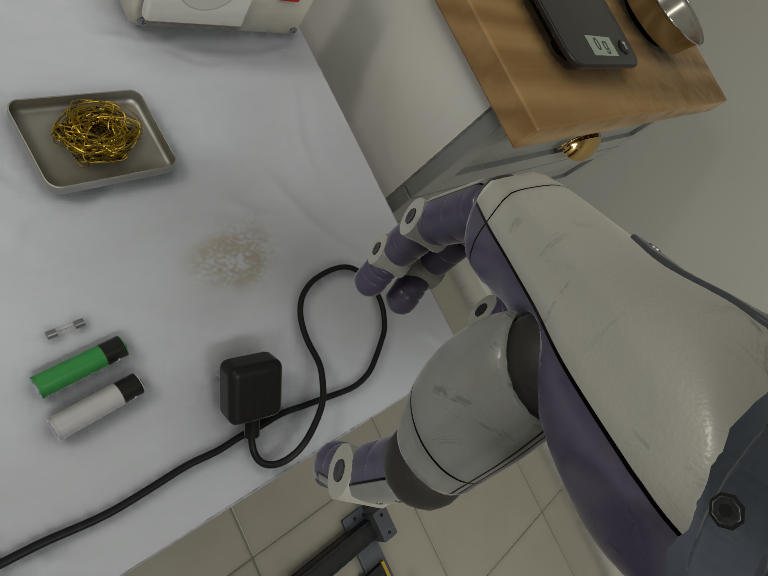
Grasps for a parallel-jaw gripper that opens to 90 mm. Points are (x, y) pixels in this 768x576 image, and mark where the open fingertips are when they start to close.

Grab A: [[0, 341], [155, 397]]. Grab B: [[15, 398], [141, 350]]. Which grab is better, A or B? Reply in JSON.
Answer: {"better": "B", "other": "blocked"}

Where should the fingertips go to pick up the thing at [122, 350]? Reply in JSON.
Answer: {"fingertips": [[3, 401], [144, 338]]}

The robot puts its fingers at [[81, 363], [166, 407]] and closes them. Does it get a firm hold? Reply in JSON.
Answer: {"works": false, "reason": "blocked"}

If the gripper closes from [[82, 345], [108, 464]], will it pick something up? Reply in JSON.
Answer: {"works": false, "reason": "blocked"}

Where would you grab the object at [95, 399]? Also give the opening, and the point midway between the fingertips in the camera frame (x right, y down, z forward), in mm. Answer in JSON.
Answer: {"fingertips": [[25, 439], [156, 375]], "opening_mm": 72, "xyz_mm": [-167, 68, 284]}

